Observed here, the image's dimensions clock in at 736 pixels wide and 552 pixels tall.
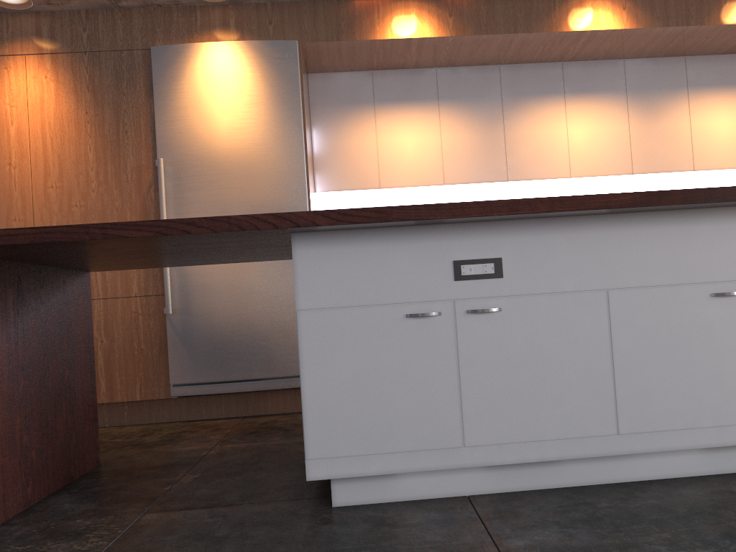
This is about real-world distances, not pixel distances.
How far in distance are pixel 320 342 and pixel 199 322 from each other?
2241mm

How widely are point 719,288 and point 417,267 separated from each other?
3.36ft

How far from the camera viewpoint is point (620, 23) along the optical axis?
4346mm

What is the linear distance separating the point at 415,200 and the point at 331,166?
72 centimetres

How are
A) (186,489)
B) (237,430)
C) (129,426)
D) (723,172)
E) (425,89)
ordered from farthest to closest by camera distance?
(723,172), (425,89), (129,426), (237,430), (186,489)

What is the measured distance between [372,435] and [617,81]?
393cm

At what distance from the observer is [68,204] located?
410 cm

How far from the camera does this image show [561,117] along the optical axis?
486 centimetres

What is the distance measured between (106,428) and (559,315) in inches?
126

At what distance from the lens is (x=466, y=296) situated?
2.10 meters

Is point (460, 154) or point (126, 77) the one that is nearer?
point (126, 77)

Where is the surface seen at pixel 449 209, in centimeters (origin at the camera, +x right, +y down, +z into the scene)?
(17, -25, 198)

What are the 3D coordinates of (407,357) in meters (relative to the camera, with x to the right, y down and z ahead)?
(0.04, 0.22, 2.08)

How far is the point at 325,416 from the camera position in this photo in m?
2.06

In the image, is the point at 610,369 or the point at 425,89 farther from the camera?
the point at 425,89

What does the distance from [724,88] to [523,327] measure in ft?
12.9

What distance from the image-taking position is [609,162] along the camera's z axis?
4.87 metres

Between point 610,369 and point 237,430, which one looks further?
point 237,430

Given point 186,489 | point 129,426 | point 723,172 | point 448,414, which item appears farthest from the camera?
point 723,172

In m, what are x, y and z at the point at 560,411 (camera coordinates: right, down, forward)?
(0.55, 0.40, 2.10)

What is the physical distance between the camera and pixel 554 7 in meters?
4.32

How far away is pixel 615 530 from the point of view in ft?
5.70

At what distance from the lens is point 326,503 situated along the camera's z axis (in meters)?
2.15
